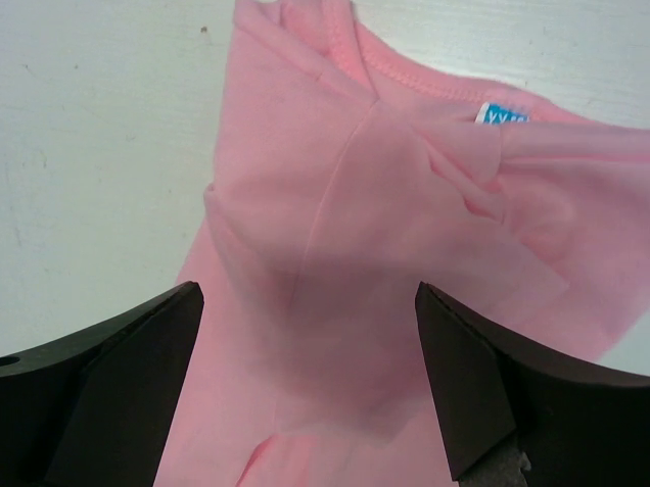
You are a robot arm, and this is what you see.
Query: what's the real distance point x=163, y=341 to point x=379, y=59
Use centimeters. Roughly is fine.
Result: 16 centimeters
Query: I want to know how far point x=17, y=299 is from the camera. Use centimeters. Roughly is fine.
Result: 29 centimeters
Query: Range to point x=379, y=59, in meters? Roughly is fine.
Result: 0.20 meters
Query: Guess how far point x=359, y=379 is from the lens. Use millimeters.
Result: 217 millimeters
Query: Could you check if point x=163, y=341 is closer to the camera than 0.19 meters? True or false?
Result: true
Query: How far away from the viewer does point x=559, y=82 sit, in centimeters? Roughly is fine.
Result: 18 centimeters
